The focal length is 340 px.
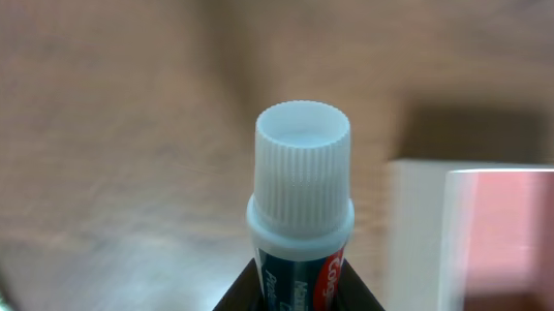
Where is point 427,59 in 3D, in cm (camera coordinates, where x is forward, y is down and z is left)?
(32.6, -9.6, -15.0)

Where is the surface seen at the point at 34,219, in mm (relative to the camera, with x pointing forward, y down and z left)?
(261, 49, 184)

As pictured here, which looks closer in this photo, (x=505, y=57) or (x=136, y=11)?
(x=136, y=11)

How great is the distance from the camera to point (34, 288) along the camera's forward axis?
0.865 ft

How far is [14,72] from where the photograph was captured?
0.831ft

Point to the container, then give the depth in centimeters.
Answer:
[536, 246], 34.9 centimeters

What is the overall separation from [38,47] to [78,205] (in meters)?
0.12

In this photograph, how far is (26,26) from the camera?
9.97 inches

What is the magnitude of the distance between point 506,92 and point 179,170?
1.133 feet

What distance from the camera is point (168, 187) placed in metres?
0.28

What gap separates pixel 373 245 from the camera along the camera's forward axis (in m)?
0.32

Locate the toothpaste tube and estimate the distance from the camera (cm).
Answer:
(301, 178), 4.9 cm

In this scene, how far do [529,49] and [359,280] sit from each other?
15.96 inches

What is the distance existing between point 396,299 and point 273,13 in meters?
0.28

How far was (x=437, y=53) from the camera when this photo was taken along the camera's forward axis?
1.075 feet

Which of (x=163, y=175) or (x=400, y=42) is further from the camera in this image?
(x=400, y=42)

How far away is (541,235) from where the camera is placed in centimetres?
34.5

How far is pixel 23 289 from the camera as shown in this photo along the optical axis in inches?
10.32

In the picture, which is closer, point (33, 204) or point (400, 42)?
point (33, 204)
